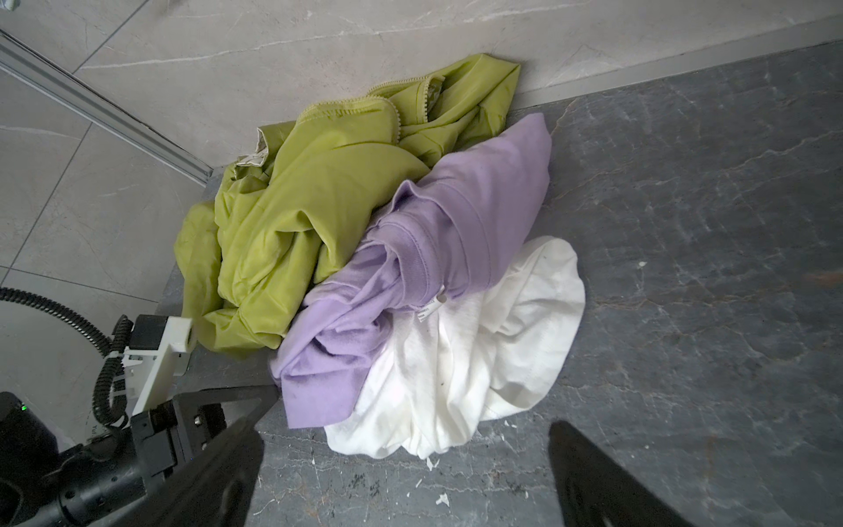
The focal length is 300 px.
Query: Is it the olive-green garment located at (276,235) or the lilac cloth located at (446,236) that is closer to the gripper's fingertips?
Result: The lilac cloth
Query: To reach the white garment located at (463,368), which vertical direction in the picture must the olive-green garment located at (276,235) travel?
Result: Down
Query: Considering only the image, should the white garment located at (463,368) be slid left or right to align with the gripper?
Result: Left
